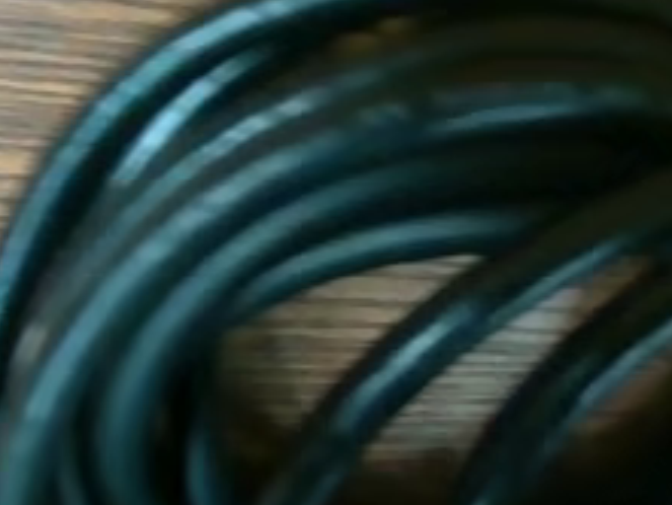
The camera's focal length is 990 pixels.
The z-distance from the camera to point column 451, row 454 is 129 millimetres.
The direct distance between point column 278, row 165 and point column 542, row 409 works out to 32 millimetres.
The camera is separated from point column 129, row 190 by 94 millimetres.
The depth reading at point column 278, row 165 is 84 millimetres.
